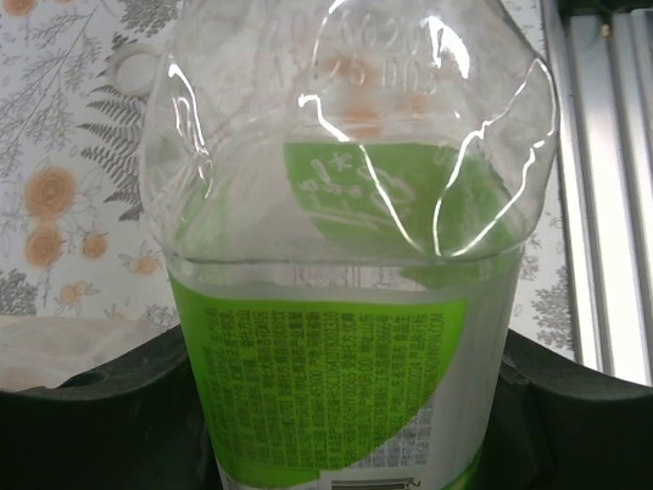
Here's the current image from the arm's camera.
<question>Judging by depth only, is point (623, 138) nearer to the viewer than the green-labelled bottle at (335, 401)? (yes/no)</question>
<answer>No.</answer>
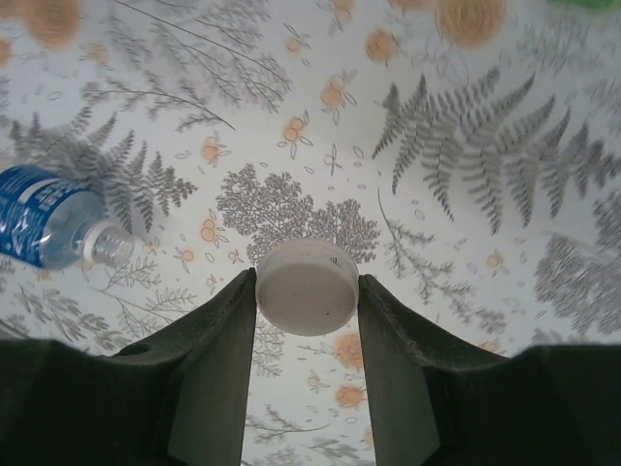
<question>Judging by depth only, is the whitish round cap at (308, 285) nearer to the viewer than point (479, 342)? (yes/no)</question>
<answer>Yes.</answer>
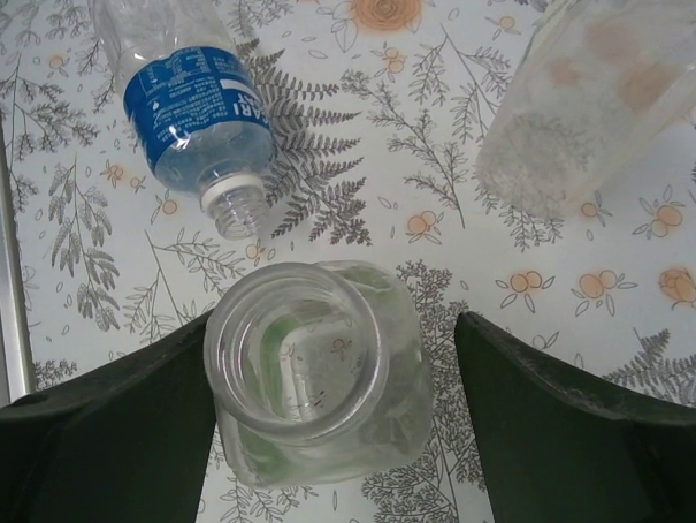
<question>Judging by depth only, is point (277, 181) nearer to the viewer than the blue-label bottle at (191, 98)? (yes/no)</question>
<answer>No.</answer>
